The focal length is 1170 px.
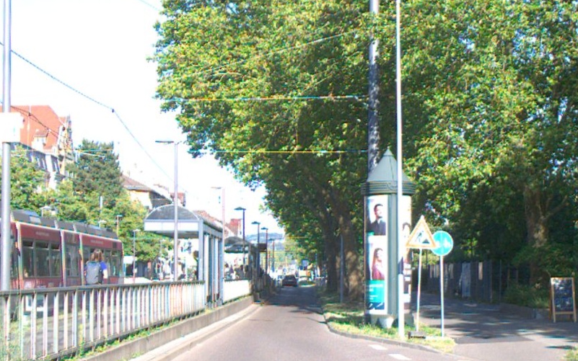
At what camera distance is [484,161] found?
41.9 meters

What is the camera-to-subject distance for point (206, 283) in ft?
122

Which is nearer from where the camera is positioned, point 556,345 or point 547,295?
point 556,345

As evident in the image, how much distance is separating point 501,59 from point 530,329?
989 centimetres

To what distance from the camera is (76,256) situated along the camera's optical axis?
44943mm

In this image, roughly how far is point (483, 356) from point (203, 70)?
30387mm

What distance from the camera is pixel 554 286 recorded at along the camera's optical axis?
3740 centimetres

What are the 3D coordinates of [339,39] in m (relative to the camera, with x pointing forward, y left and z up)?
(45.91, -1.97, 5.21)

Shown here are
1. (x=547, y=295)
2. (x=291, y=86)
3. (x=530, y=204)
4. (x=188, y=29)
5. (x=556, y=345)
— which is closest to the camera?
(x=556, y=345)

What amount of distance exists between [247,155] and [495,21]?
68.0ft

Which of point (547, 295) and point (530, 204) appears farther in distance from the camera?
point (530, 204)

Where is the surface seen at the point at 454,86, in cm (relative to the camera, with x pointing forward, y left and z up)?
(3849, -542, 293)

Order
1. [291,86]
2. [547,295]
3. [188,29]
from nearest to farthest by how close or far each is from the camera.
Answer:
1. [547,295]
2. [291,86]
3. [188,29]

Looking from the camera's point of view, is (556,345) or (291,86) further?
(291,86)

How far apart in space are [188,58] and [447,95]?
14718 millimetres

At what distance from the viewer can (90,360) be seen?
1667cm

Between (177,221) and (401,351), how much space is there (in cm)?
1558

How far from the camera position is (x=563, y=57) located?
4081 cm

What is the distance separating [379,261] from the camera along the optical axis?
35.4m

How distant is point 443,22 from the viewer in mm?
34536

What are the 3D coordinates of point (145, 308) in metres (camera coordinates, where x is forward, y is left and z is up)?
(22.56, 2.79, -2.38)

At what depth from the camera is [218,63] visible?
5587 centimetres

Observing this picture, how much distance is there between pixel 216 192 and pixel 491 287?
1635 cm
